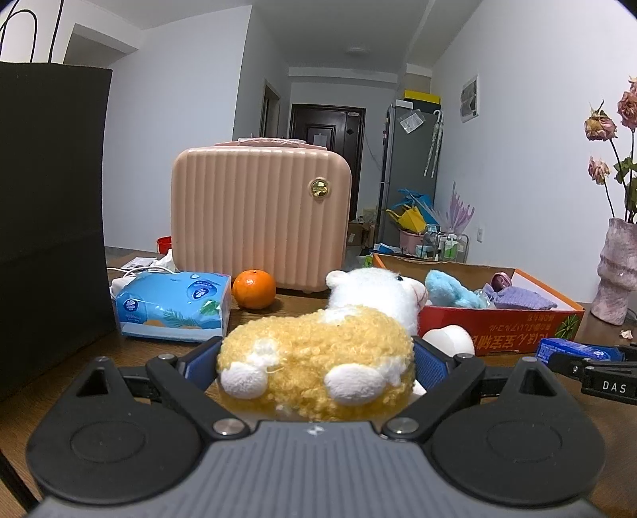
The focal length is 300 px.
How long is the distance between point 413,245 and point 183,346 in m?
2.460

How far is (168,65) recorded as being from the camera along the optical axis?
7.285 ft

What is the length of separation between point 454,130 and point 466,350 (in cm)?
259.4

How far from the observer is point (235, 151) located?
426mm

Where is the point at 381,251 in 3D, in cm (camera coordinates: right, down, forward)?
(62.4, -14.9, 286.9)

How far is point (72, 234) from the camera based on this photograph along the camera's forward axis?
23.5 cm

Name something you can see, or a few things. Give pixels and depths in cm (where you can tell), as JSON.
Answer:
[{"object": "black paper bag", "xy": [48, 223]}, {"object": "plush sheep", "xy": [319, 363], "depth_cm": 10.6}]

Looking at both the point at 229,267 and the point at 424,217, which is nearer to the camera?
the point at 229,267

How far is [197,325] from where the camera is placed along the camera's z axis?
30.5 cm

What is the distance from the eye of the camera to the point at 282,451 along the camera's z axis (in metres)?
0.051

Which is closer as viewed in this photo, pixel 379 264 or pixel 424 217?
pixel 379 264

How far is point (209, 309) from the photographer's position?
309mm

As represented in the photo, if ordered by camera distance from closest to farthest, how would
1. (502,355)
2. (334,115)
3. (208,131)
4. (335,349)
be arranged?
(335,349) < (502,355) < (208,131) < (334,115)

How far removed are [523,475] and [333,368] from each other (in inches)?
3.03

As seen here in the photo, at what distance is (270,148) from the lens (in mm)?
428

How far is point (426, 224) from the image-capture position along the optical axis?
8.078 feet

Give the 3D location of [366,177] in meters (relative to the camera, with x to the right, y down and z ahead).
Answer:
(0.778, -1.407, 4.534)

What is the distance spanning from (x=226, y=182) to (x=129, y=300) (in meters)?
0.239
